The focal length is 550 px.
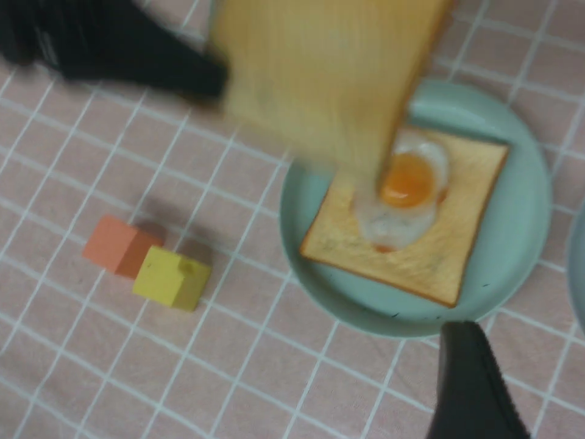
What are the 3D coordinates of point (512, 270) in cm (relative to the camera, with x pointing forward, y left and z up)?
(35.8, -14.7, -3.4)

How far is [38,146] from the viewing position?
53.2cm

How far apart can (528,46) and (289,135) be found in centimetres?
23.8

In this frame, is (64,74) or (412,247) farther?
(412,247)

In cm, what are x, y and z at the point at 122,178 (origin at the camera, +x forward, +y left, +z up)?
(49.0, 14.4, 3.5)

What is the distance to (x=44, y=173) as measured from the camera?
0.519 metres

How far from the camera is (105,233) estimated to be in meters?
0.433

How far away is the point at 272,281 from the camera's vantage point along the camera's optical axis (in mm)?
419

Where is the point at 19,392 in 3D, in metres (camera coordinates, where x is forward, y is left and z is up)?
(0.459, 0.216, -0.138)

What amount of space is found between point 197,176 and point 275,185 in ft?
0.227

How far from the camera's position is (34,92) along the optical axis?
55.4 cm

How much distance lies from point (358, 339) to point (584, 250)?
0.162 m

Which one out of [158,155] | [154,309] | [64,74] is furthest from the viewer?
[158,155]

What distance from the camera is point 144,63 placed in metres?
0.274

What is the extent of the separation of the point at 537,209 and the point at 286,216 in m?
0.177

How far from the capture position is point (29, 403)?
17.85 inches

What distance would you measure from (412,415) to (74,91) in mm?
414

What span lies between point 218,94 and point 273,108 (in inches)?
1.30

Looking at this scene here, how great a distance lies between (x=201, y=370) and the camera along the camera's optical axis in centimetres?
41.6

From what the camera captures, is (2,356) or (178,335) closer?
(178,335)

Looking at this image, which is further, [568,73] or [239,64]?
[568,73]

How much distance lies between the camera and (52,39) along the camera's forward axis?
9.61 inches

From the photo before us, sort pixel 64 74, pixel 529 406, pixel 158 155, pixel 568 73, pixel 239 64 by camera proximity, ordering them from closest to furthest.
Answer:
1. pixel 64 74
2. pixel 239 64
3. pixel 529 406
4. pixel 568 73
5. pixel 158 155
